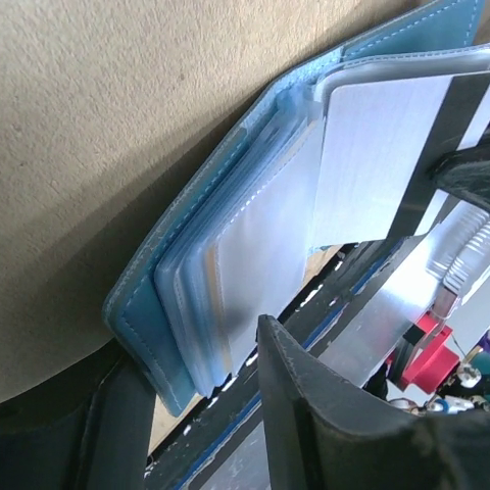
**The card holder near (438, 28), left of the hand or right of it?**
Right.

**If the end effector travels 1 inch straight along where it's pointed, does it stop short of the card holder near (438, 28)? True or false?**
True.

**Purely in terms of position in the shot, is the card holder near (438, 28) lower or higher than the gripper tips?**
Higher.

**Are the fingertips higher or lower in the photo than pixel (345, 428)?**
Higher.

